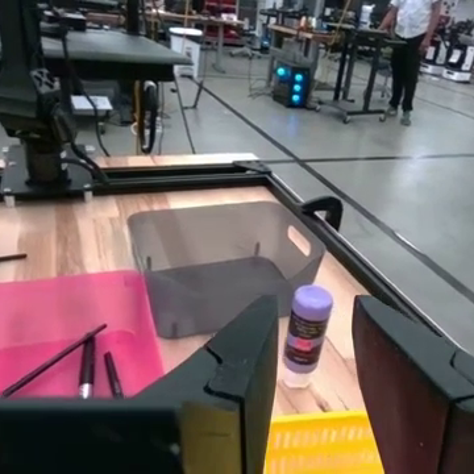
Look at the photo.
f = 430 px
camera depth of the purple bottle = 14.0 in
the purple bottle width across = 1.2 in
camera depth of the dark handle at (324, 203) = 27.4 in
